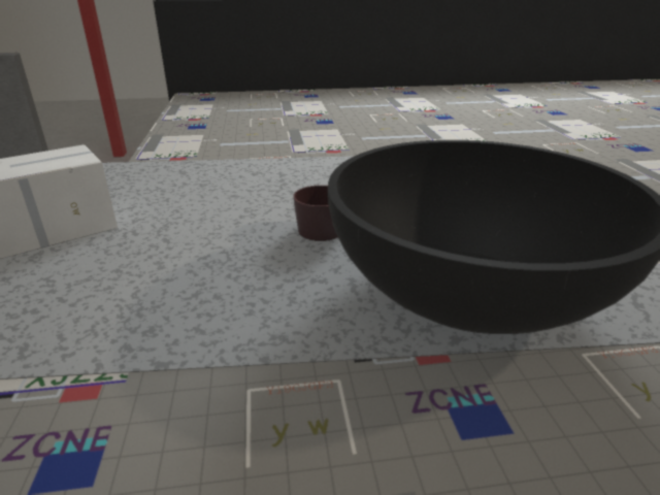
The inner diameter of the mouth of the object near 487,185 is 16.1 cm.
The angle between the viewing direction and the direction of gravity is 61°.
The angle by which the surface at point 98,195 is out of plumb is 0°.
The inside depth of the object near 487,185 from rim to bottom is 6.3 cm.
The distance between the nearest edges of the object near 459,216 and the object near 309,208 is 2.8 cm.
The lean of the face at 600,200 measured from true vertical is 15°.
